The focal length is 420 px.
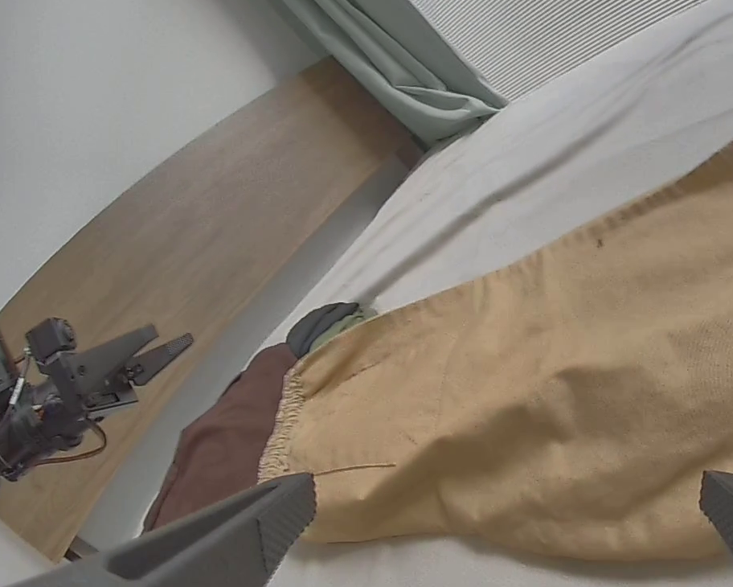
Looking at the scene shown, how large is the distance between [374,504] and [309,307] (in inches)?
26.19

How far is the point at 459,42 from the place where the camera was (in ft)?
3.538

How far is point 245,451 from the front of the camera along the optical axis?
47.5cm

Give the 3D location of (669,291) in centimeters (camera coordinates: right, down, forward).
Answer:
(16.8, 0.1, 19.3)

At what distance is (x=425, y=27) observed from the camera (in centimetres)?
105.0

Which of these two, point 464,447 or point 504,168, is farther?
point 504,168

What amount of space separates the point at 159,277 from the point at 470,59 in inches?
39.37

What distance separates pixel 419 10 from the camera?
1027mm

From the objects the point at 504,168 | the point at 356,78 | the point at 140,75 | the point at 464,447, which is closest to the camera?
the point at 464,447

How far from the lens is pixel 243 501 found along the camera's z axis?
0.277 ft

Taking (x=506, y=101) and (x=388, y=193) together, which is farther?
(x=388, y=193)

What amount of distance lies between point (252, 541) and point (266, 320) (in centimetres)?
100.4

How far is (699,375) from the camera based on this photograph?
0.126 metres

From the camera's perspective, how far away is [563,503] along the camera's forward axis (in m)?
0.160

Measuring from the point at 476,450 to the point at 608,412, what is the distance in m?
0.077

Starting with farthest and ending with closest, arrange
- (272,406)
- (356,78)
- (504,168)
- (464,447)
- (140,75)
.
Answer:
1. (356,78)
2. (140,75)
3. (504,168)
4. (272,406)
5. (464,447)

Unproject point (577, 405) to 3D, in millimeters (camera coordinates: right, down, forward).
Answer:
(93, 53, 171)

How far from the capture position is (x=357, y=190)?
4.045ft

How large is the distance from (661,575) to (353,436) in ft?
0.724

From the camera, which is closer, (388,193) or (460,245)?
(460,245)

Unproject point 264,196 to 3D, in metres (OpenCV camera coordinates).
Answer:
(-0.270, -0.245, 1.103)

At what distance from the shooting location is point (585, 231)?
29.4cm

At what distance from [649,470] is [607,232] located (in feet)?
0.660
